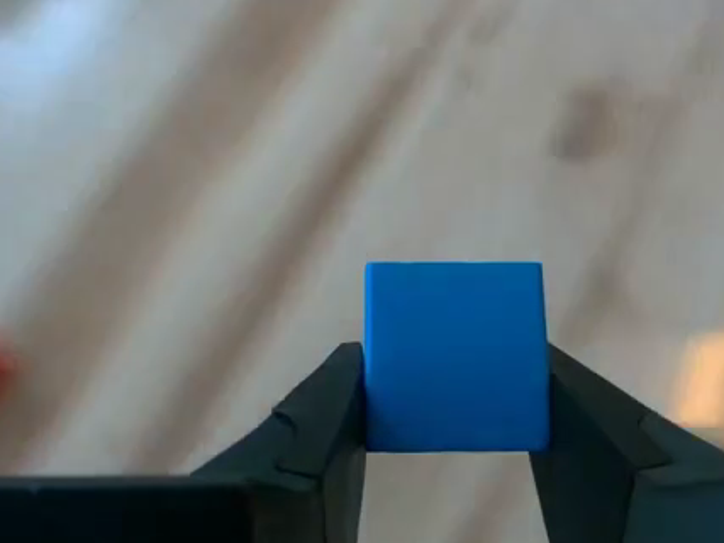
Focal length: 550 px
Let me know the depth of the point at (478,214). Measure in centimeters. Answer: 19.9 centimeters
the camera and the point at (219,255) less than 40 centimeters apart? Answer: yes
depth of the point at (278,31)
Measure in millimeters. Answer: 228 millimeters
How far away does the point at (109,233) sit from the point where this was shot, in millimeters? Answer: 210 millimeters
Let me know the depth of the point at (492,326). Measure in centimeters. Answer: 8.6 centimeters
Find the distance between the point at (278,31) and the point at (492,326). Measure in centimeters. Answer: 18.5 centimeters
